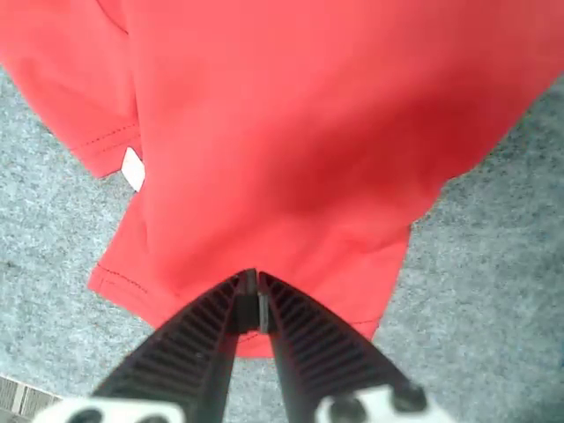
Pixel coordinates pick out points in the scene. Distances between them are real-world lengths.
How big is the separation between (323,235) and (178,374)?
10.5 cm

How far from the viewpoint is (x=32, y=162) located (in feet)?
0.661

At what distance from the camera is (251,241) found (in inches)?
6.54

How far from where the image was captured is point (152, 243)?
0.165m

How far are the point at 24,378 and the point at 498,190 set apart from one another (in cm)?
28.8

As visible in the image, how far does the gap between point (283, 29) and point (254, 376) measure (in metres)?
0.191

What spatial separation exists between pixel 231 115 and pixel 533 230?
16.2cm

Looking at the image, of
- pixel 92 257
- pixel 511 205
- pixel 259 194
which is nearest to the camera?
pixel 259 194

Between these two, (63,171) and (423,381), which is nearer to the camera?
(63,171)

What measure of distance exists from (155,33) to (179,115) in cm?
2.5

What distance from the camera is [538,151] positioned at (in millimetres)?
186

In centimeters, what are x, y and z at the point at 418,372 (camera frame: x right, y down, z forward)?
(7.7, 9.0, 22.5)

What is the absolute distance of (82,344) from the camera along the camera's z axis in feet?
0.763

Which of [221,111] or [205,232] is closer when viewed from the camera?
[221,111]

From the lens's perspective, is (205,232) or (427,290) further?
(427,290)

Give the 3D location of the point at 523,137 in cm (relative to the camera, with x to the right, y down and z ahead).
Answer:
(11.2, -3.4, 18.4)

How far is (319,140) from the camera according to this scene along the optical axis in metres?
0.132

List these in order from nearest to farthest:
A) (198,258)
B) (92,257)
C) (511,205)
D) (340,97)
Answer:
(340,97) → (198,258) → (511,205) → (92,257)

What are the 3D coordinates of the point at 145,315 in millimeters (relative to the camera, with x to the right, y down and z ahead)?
(-74, 57, 219)

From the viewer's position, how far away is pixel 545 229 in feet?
0.645

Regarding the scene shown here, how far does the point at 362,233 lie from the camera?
17.9cm

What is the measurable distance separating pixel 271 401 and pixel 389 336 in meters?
0.081

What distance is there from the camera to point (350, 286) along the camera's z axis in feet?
0.666
